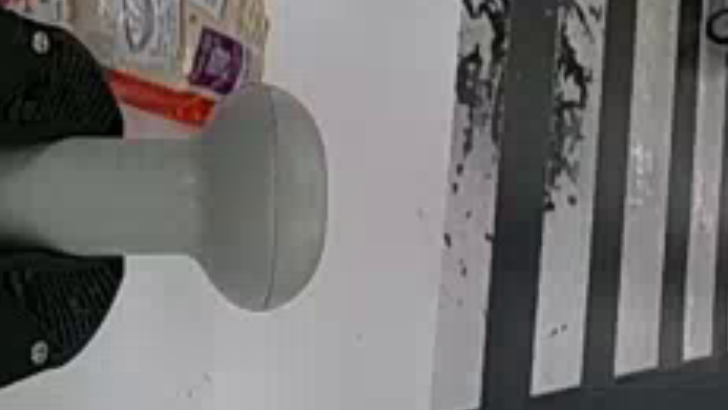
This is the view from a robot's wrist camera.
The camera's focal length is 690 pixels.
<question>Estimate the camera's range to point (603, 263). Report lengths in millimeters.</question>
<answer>about 2729 mm</answer>
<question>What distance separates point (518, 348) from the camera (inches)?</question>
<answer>about 87 in</answer>
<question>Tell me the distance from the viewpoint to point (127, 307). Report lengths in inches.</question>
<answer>about 13 in</answer>
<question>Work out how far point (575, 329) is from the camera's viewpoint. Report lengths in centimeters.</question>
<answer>about 254 cm</answer>
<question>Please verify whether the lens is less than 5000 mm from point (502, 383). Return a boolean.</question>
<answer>true</answer>
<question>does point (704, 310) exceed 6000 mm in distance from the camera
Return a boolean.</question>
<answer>false</answer>
